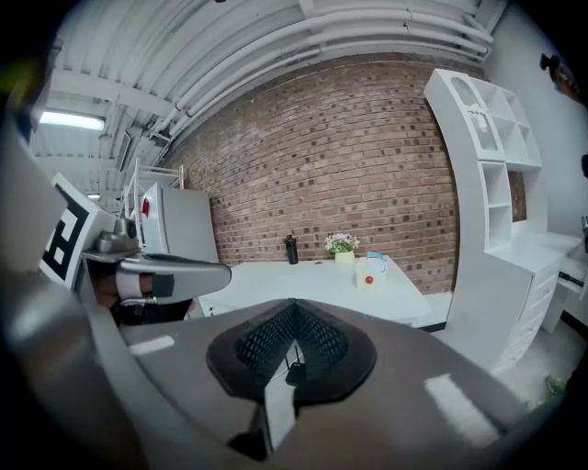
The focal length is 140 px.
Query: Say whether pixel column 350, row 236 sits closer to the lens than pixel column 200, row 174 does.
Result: yes
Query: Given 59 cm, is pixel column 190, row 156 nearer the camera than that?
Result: no
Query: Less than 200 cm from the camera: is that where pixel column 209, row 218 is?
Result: yes
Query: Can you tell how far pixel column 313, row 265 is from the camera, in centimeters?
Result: 89.4 cm
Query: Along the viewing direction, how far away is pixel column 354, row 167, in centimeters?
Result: 85.0 cm
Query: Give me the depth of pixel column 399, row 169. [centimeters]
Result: 74.6 cm
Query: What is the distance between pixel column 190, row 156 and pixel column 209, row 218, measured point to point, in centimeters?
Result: 102.5 cm
